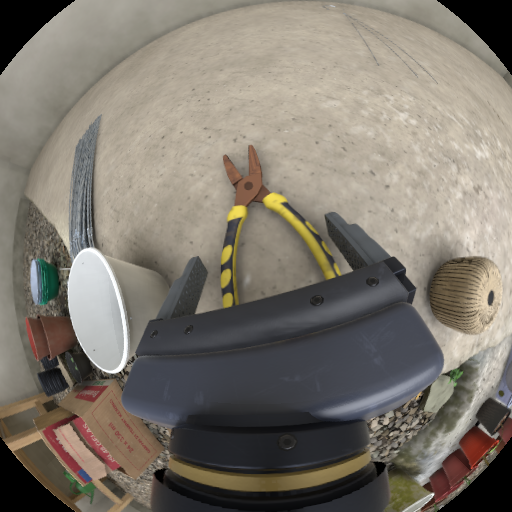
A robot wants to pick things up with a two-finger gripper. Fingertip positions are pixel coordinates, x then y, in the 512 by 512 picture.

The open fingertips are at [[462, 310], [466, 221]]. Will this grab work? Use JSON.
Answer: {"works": false, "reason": "finger_hits_object"}

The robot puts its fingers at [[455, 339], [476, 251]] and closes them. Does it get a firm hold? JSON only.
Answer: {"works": true}

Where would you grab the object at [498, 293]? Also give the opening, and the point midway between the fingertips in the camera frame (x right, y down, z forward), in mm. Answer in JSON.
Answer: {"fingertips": [[456, 338], [471, 247]], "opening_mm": 90, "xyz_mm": [205, 36, 96]}

